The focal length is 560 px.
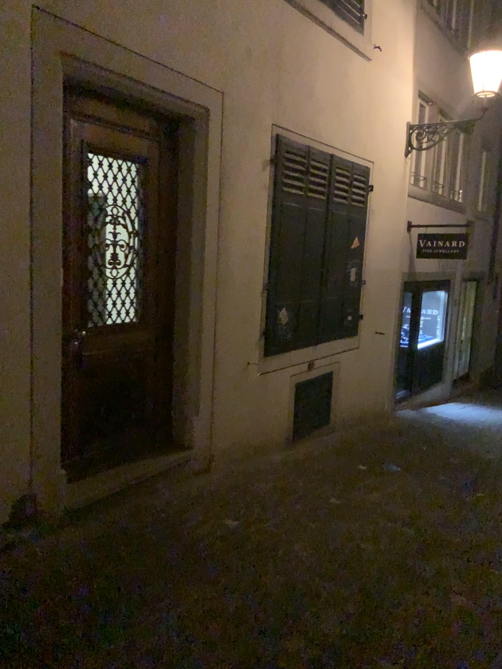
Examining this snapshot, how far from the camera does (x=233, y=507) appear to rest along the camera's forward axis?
3.96m

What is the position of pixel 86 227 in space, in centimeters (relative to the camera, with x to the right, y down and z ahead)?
(-106, -65, 360)

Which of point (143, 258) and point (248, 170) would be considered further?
point (248, 170)

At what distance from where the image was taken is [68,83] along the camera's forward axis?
10.3 feet

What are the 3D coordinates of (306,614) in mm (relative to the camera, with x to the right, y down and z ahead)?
(276, 1415, 2738)

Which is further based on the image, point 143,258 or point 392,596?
point 143,258

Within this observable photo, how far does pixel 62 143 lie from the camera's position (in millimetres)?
3121

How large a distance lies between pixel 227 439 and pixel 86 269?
2044 millimetres

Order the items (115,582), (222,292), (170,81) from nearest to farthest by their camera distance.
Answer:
(115,582) < (170,81) < (222,292)

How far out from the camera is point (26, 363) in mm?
3066

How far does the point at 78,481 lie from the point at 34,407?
0.84 m

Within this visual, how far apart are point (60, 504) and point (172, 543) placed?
74 cm

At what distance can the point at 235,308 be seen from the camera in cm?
474

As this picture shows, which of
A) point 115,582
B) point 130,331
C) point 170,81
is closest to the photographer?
point 115,582

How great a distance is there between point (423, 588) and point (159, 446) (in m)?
2.19

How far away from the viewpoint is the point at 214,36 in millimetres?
4117

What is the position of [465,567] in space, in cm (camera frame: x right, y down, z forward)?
(132, 148, 342)

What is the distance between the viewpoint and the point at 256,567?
3.17 meters

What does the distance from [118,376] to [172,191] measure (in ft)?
4.76

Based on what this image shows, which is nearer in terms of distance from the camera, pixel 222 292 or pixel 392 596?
pixel 392 596

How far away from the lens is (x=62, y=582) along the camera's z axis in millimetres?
2783

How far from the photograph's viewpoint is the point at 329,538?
364 cm

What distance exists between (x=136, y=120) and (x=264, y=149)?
137 cm
